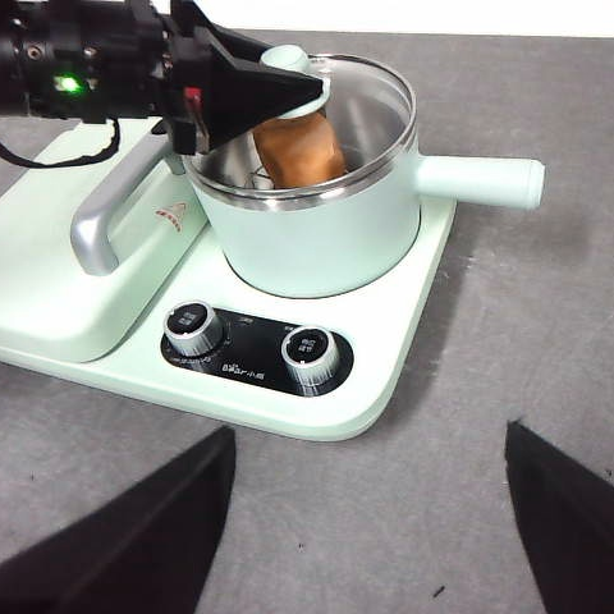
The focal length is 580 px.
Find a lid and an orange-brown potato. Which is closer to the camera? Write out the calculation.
Lid: pixel (357, 110), depth ≈ 41.7 cm
Orange-brown potato: pixel (299, 149), depth ≈ 37.5 cm
Comparison: 37.5 < 41.7
Closer to the camera: orange-brown potato
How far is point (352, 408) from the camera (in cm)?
34.1
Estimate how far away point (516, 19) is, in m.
0.693
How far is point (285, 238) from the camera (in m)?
0.355
